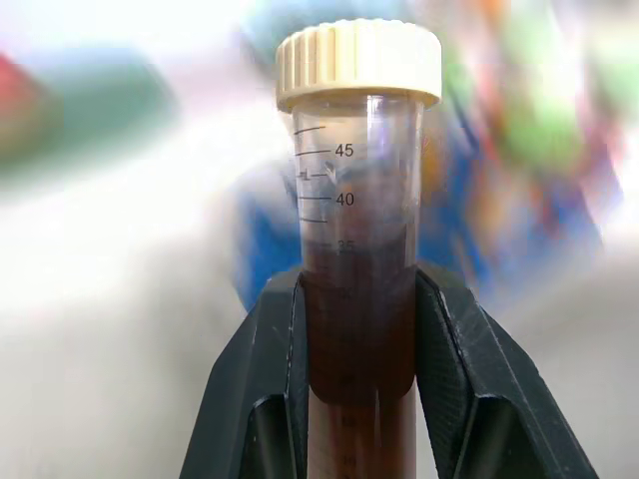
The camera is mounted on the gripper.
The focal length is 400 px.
Using depth, how far is point 388,139 from the test tube located at 359,191? Around 11 mm
Work out how far the test tube located at 359,191 is from the camera's viewpoint. Around 75 mm
Is point 397,332 in excess of 50 mm from the lens? Yes
